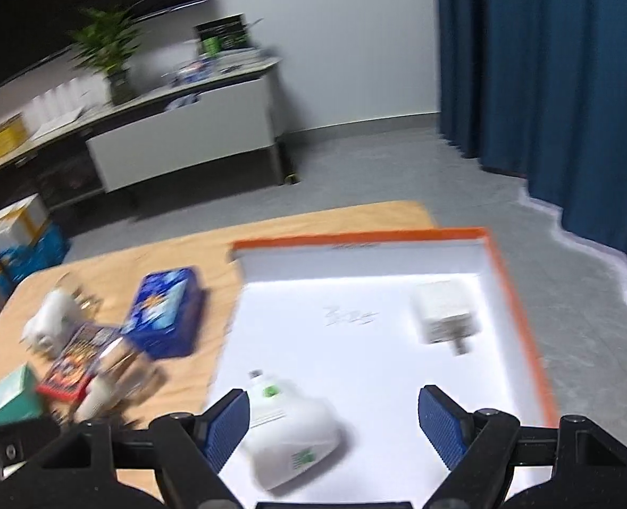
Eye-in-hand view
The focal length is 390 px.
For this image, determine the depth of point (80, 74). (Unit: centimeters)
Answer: 136.7 centimeters.
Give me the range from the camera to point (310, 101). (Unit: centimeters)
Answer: 170.6 centimeters.
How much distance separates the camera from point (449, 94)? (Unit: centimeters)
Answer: 153.5 centimeters.
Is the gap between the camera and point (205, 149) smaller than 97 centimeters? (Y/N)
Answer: N.
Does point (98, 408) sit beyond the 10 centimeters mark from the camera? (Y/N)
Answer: Y.
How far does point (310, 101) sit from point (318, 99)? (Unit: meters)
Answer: 0.039 meters.
